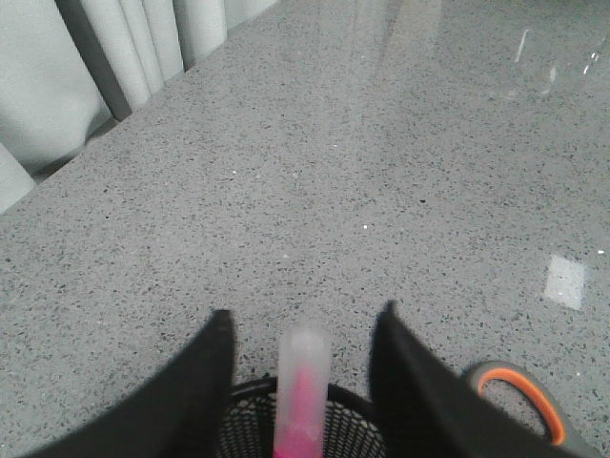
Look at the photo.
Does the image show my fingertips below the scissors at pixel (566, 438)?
no

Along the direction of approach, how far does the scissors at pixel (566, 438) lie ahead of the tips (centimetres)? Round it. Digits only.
8

